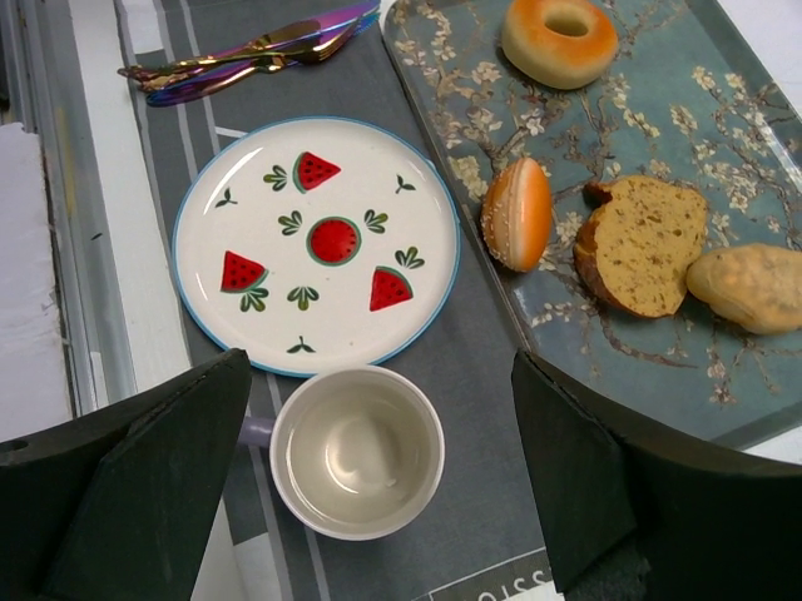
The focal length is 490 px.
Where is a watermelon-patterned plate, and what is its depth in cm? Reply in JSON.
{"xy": [316, 241], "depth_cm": 36.7}
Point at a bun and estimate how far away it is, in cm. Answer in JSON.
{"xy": [516, 209], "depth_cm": 33.3}
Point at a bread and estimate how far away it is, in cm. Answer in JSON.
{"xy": [635, 247], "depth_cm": 35.8}
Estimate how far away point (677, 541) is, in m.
0.066
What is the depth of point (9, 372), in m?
0.328
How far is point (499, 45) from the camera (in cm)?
43.8
